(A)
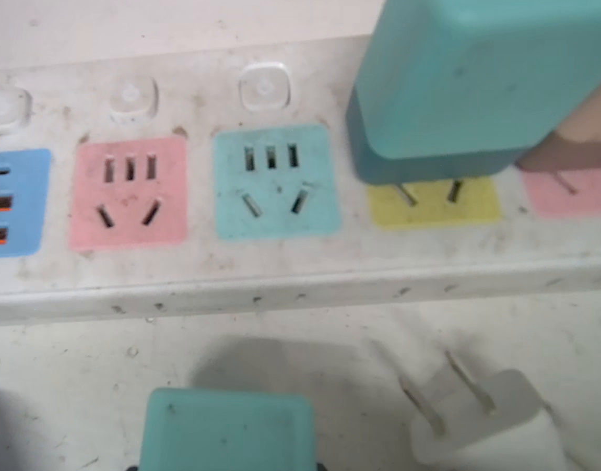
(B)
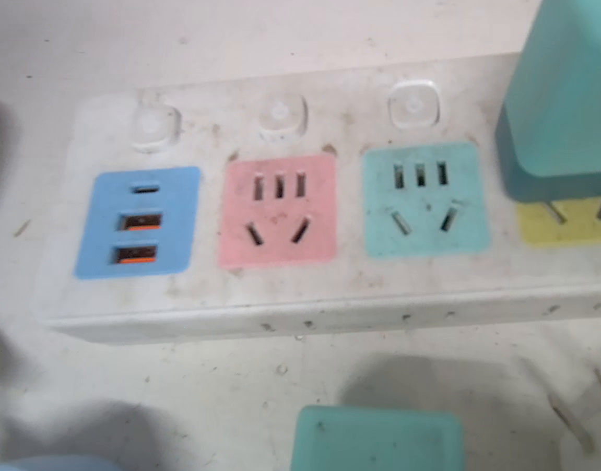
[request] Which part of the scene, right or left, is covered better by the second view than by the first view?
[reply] Left
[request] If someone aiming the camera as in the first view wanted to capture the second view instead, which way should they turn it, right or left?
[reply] Left
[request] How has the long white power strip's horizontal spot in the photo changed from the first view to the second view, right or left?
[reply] Right
